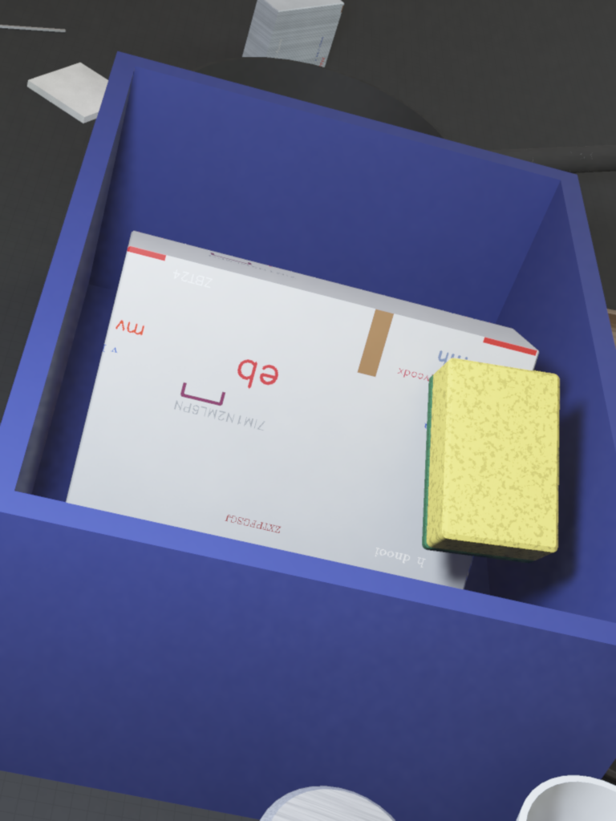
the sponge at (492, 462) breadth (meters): 0.06
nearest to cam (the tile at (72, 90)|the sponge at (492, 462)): sponge
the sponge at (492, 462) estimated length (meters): 0.09
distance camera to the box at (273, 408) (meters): 0.70
